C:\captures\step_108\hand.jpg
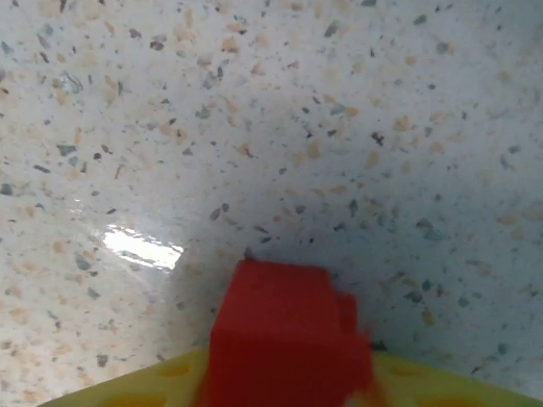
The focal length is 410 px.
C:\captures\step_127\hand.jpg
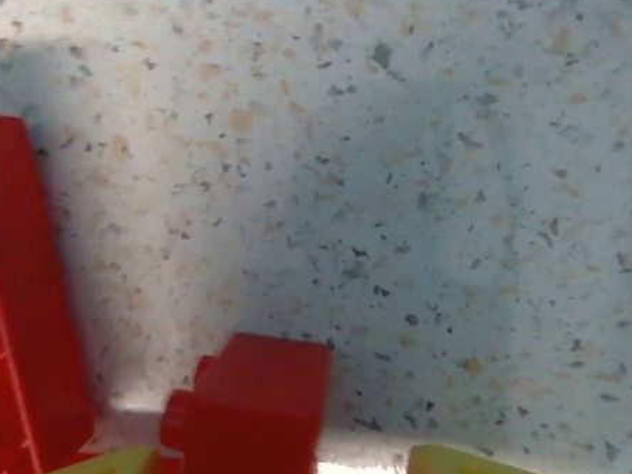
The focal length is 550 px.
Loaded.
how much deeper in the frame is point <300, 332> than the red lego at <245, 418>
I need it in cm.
By about 3.0 centimetres.
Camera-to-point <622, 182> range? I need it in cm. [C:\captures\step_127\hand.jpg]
9.8 centimetres from the camera.
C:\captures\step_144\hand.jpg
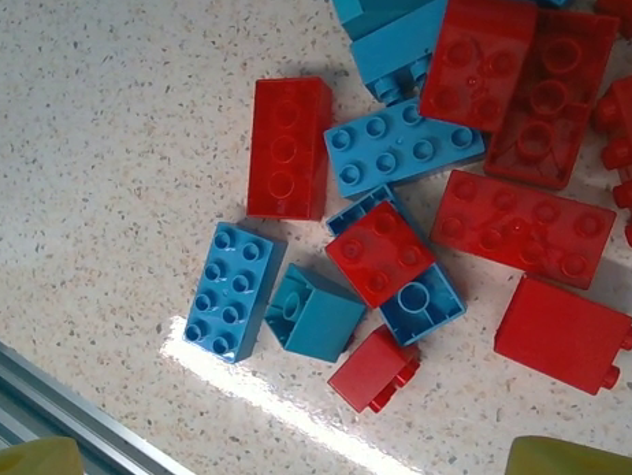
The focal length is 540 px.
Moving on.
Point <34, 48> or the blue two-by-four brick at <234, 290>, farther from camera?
That would be point <34, 48>.
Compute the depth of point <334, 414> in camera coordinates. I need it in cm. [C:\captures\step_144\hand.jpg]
Depth: 25.9 centimetres.
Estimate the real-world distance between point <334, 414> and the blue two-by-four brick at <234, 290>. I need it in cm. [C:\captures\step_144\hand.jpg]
It's about 7.8 centimetres.
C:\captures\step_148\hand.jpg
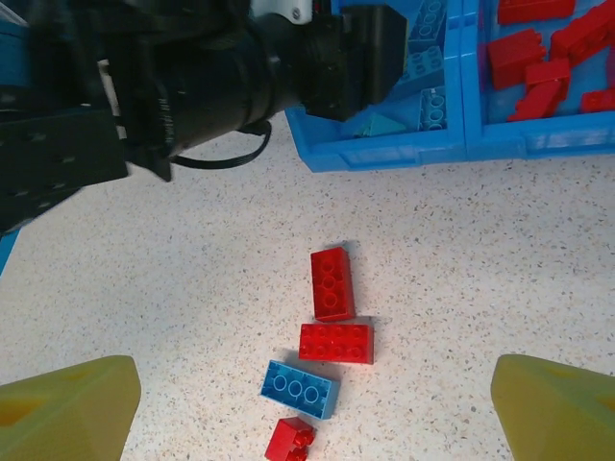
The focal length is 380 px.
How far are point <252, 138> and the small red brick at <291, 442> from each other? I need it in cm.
The distance is about 35.4 centimetres.
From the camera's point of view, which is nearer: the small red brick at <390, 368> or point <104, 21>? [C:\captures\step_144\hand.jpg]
Pretty sure it's the small red brick at <390, 368>.
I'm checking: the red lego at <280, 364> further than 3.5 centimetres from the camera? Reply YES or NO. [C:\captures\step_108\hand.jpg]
YES
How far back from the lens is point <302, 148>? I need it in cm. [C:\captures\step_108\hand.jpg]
Looks like 8.2 centimetres.
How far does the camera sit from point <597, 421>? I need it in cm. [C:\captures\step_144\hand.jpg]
Roughly 22.4 centimetres.
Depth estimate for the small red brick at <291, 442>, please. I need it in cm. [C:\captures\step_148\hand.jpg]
About 29.8 centimetres from the camera.
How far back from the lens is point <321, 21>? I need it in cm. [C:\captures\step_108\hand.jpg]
Close to 7.7 centimetres.
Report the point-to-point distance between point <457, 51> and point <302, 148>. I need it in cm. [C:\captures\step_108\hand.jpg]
Around 3.4 centimetres, point to point.
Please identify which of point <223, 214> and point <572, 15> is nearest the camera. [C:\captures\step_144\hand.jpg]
Pretty sure it's point <572, 15>.
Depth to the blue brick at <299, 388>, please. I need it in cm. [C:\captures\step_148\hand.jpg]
The blue brick at <299, 388> sits about 32.4 centimetres away.
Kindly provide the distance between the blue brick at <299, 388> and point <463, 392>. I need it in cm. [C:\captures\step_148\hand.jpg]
Around 13.3 centimetres, point to point.
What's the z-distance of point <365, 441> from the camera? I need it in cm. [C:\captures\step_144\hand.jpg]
I'd estimate 25.4 centimetres.
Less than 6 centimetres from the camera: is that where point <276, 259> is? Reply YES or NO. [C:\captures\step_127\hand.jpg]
NO
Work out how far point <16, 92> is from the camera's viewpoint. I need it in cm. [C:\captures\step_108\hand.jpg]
Around 8.7 centimetres.
